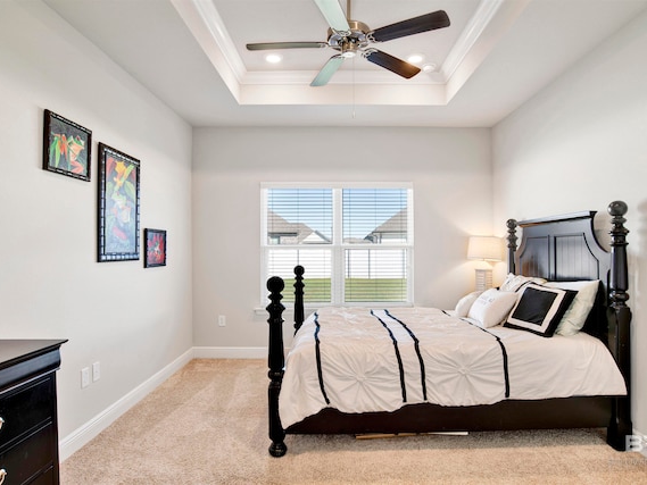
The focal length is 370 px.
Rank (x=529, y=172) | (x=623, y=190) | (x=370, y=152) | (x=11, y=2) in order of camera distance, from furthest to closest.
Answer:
1. (x=370, y=152)
2. (x=529, y=172)
3. (x=623, y=190)
4. (x=11, y=2)

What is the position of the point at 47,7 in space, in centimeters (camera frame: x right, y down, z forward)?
(-160, -136, 222)

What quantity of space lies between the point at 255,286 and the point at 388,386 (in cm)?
246

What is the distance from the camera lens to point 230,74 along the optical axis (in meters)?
3.34

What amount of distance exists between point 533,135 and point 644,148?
1.29m

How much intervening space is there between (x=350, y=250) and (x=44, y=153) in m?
3.02

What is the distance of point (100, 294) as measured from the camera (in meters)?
2.69

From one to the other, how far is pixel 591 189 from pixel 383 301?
242 cm

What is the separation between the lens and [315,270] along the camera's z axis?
4437mm

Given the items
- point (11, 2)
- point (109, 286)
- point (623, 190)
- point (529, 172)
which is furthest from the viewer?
point (529, 172)

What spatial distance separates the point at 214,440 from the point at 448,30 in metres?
3.43

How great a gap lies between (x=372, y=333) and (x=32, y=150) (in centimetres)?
228

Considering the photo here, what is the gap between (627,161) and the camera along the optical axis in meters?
2.33

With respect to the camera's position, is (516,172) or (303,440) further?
(516,172)

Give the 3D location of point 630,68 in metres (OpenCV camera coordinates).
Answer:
(1.96, -1.11, 2.30)

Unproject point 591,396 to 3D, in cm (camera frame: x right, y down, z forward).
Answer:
(168, 97, 227)

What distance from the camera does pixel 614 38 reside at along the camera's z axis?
2407 mm

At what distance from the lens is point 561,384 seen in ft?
7.30

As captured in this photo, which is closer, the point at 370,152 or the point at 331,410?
the point at 331,410

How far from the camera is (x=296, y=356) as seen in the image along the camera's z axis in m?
2.24

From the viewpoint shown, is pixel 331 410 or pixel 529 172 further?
pixel 529 172

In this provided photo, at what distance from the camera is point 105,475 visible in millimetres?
2145

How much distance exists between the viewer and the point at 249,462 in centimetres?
221
